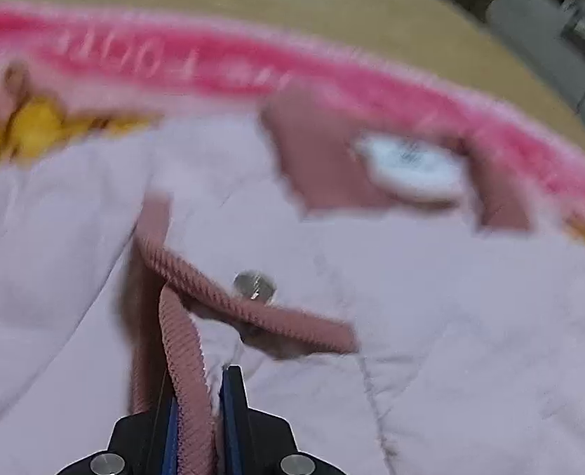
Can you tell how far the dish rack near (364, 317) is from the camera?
I can't answer that: there isn't a dish rack in the photo.
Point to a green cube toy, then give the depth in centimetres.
I can't spot any green cube toy.
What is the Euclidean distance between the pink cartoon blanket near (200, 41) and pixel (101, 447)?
The distance from the pink cartoon blanket near (200, 41) to pixel (101, 447) is 38.2 cm.
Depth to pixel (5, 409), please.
Pixel (5, 409) appears at a camera distance of 11.4 cm.
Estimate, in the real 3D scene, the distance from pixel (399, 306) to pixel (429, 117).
The vector from pixel (399, 306) to pixel (429, 117) has a length of 34.7 cm.
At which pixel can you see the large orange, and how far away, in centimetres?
I can't find the large orange in this picture.
